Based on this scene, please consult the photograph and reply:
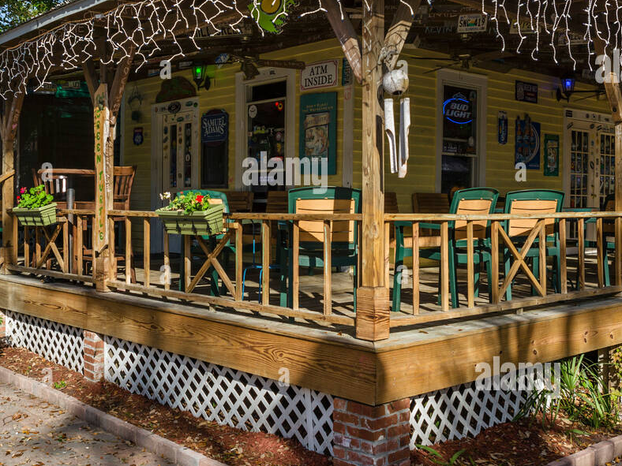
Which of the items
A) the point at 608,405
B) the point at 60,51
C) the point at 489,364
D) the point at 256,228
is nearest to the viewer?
the point at 489,364

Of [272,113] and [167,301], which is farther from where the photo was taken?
[272,113]

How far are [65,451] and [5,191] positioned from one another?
13.4 feet

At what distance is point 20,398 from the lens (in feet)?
20.0

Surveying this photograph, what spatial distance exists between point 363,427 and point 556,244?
10.0 ft

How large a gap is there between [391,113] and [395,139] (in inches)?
6.3

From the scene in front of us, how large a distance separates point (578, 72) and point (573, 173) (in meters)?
1.87

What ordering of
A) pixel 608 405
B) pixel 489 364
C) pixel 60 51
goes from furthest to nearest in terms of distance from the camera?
pixel 60 51 > pixel 608 405 > pixel 489 364

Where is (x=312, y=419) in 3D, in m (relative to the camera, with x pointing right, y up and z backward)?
(0.01, -1.26, -4.58)

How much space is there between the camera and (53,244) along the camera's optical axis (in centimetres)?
704

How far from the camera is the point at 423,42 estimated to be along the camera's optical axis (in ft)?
26.2

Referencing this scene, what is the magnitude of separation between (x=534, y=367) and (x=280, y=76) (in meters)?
4.90

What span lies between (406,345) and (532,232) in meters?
1.79

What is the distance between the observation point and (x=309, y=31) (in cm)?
743

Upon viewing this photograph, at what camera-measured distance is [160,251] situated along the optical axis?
1059 cm

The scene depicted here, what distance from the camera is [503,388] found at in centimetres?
522

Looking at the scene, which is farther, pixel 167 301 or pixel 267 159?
pixel 267 159

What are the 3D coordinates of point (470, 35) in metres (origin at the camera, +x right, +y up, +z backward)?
(1.78, 2.21, -7.51)

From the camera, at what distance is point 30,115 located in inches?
452

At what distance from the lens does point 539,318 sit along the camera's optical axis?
5.04 metres

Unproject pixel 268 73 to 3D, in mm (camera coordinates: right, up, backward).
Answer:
(-560, 2102, -8737)

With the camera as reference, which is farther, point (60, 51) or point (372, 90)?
point (60, 51)

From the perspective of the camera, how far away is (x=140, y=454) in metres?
4.79
